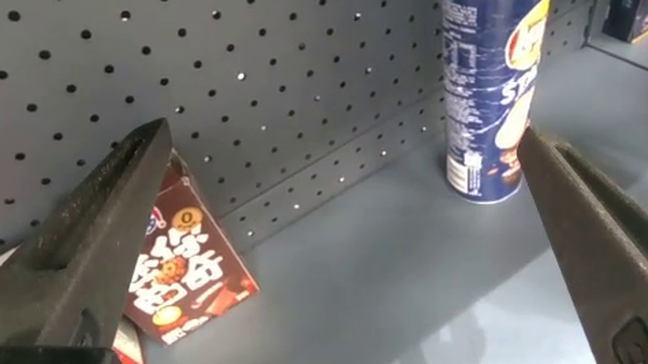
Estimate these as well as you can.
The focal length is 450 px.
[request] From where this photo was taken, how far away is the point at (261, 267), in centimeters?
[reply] ~40.2 cm.
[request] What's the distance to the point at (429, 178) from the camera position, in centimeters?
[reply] ~43.4 cm.
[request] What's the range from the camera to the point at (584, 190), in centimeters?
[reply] ~10.0 cm.
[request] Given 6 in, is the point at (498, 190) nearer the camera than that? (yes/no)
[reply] No.
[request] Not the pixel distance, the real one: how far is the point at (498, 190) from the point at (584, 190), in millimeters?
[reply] ~303 mm.
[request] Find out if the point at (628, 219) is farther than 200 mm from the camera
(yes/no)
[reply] No.
